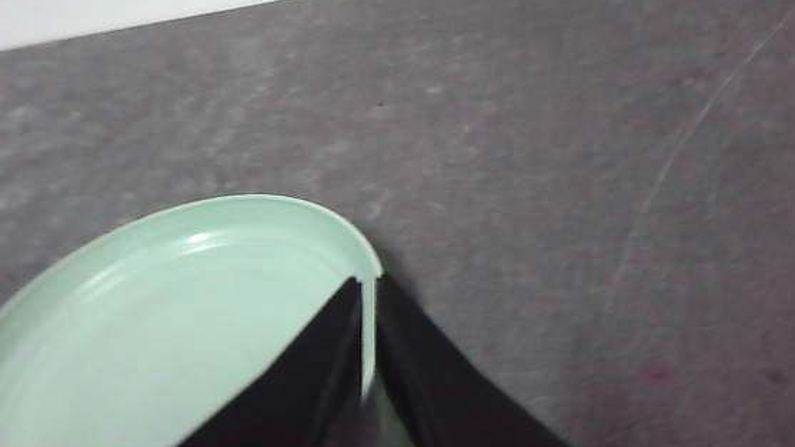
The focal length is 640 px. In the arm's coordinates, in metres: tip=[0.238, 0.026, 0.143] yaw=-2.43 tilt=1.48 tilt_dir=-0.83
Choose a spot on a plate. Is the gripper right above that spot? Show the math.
Plate: at (142, 352)
Spot straight below the gripper: below the image
Error right in the image ~ -0.142 m
Error up in the image ~ 0.132 m
Image right, in the arm's axes = (cos(yaw), sin(yaw)) = (cos(-2.43), sin(-2.43)) = (-0.757, -0.653)
Image up, in the arm's axes = (-sin(yaw), cos(yaw)) = (0.653, -0.757)
Move = error right * image right + error up * image up = -0.142 * (-0.757, -0.653) + 0.132 * (0.653, -0.757) = (0.194, -0.007) m
Target = tip + move = (0.238, 0.026) + (0.194, -0.007) = (0.432, 0.019) m
Length of the move = sqrt(0.194**2 + (-0.007)**2) = 0.194 m
Lined up (within 0.02 m)? 0.194 >= 0.02, so no
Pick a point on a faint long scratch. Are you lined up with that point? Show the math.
Faint long scratch: at (675, 150)
Spot straight below the gripper: below the image
Error right in the image ~ 0.138 m
Error up in the image ~ 0.211 m
Image right, in the arm's axes = (cos(yaw), sin(yaw)) = (cos(-2.43), sin(-2.43)) = (-0.757, -0.653)
Image up, in the arm's axes = (-sin(yaw), cos(yaw)) = (0.653, -0.757)
Move = error right * image right + error up * image up = 0.138 * (-0.757, -0.653) + 0.211 * (0.653, -0.757) = (0.033, -0.250) m
Target = tip + move = (0.238, 0.026) + (0.033, -0.250) = (0.271, -0.224) m
Length of the move = sqrt(0.033**2 + (-0.250)**2) = 0.252 m
Lined up (within 0.02 m)? 0.252 >= 0.02, so no
